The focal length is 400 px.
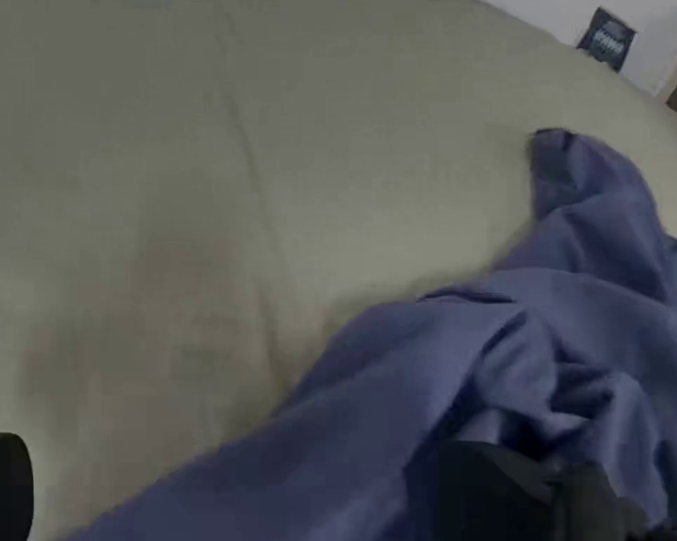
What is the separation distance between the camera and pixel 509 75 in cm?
43.7

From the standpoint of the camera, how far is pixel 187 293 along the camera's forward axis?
162 millimetres

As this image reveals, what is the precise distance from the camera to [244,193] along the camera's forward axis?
0.201m

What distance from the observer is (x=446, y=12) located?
21.18 inches

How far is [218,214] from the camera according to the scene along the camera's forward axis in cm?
18.9

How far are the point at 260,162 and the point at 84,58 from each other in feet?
0.580

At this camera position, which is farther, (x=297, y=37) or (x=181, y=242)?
(x=297, y=37)

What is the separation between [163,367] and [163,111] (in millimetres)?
165

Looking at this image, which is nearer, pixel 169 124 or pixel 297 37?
pixel 169 124

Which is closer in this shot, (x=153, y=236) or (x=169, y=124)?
(x=153, y=236)

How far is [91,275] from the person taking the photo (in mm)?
150

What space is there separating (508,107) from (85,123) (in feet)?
1.248

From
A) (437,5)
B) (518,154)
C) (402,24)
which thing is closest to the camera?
(518,154)

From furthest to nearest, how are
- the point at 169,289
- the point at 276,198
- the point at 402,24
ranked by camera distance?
the point at 402,24
the point at 276,198
the point at 169,289

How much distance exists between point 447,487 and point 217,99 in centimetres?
24.9

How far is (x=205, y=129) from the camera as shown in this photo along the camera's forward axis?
0.220m

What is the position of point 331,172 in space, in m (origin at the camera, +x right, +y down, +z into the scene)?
(-0.003, -0.057, 0.230)

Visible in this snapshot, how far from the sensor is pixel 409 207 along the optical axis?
0.235 m

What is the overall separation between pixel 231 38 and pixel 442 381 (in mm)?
313

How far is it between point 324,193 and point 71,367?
15.5 centimetres

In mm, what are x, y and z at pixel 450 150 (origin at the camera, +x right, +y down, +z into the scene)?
(86, -86, 285)

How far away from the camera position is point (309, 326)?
174 millimetres

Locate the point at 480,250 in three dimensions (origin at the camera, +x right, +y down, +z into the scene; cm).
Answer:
(8.7, -1.2, 23.6)
